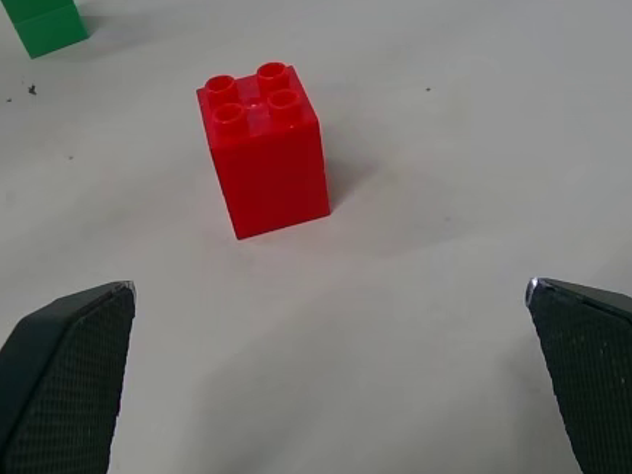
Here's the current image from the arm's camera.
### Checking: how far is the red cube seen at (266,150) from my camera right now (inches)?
6.1 inches

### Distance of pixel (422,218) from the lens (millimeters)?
168 millimeters

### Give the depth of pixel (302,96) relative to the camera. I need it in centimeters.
16.1 centimeters

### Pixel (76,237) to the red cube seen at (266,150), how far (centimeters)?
7.2 centimeters

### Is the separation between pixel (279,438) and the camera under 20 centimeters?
yes

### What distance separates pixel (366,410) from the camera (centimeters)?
12.8 centimeters

